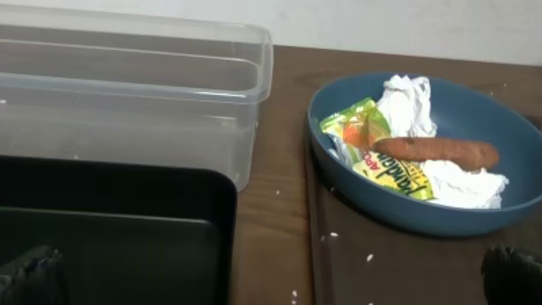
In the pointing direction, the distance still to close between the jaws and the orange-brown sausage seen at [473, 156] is 248 millimeters.
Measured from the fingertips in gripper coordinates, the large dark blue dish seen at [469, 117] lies 189 millimeters to the right, 119 millimeters down and 308 millimeters forward.
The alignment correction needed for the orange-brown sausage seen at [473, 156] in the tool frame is 170 millimeters to the right and 126 millimeters down.
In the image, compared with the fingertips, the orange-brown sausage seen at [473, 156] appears higher.
